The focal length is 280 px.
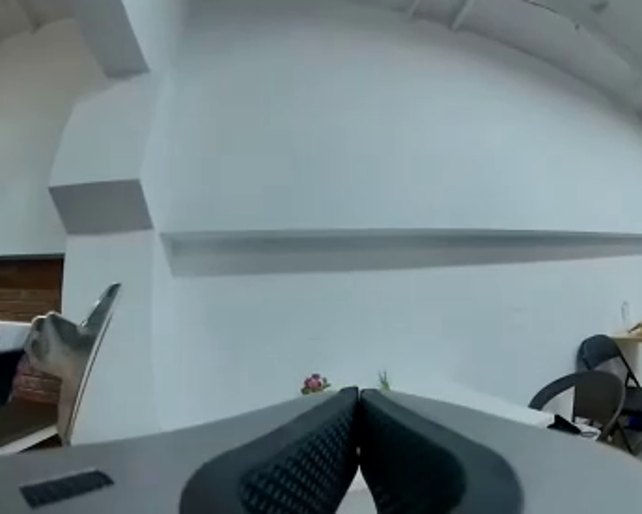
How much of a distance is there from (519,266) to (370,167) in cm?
108.8

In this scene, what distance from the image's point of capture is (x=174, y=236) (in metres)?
1.105

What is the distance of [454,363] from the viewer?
50.35 inches

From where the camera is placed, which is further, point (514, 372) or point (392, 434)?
point (514, 372)

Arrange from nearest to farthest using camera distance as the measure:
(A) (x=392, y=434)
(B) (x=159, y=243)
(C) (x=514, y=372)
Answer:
(A) (x=392, y=434) → (B) (x=159, y=243) → (C) (x=514, y=372)

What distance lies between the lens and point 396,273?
132.7 cm

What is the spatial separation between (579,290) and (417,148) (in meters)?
1.538

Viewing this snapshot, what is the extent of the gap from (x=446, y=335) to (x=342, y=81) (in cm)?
142.3

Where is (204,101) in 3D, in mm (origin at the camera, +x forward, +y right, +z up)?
(1204, -566, 723)

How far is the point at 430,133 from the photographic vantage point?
52.60 inches

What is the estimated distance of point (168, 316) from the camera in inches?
43.97

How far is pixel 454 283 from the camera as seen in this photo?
1.360 metres

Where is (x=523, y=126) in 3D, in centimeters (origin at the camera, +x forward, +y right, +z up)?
(147.7, 132.3, 87.2)

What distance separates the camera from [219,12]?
133.8 cm

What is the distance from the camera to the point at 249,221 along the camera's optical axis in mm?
1121

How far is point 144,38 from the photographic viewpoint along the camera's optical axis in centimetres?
89.7

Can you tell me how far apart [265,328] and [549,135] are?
219.6cm

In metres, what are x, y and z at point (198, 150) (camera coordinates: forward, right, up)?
(1.154, -0.540, 0.457)

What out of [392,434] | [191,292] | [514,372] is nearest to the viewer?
[392,434]

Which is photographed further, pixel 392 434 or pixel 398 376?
pixel 398 376

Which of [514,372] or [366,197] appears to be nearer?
[366,197]

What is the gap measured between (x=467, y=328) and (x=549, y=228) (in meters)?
0.787

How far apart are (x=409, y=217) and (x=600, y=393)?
1.393 metres
